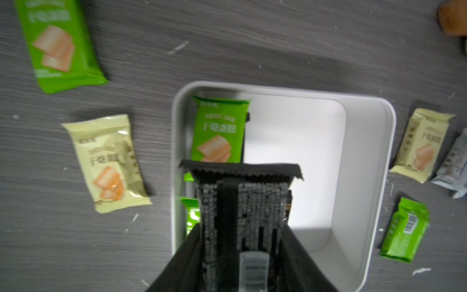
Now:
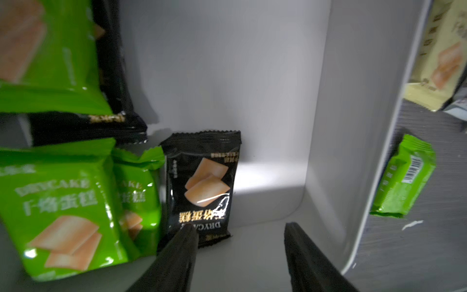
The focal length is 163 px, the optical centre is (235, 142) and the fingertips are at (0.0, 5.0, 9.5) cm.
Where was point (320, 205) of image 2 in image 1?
[341, 243]
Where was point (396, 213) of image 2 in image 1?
[402, 257]
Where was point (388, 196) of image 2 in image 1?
[393, 242]
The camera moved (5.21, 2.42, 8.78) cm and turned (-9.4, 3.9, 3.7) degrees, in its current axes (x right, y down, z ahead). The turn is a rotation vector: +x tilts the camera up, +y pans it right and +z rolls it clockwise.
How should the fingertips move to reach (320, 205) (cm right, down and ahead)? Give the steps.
Match in image 1: (341, 243)
Lens distortion: small
With the camera's turn undone = (341, 243) rotated by (9.4, -3.9, -3.7) degrees = (323, 200)
Parallax in y = 200 - 205 = -5 px, too small to triangulate
Estimated depth ≈ 12.6 cm
Right of the camera ≈ 6.6 cm
Down from the camera ≈ 4.6 cm
From the fingertips = (right, down, depth) - fingertips = (6.6, 4.6, 12.6) - (0.0, 5.0, 9.5) = (6.6, -0.4, 3.1) cm
Would the fingertips close on that exact spot? no
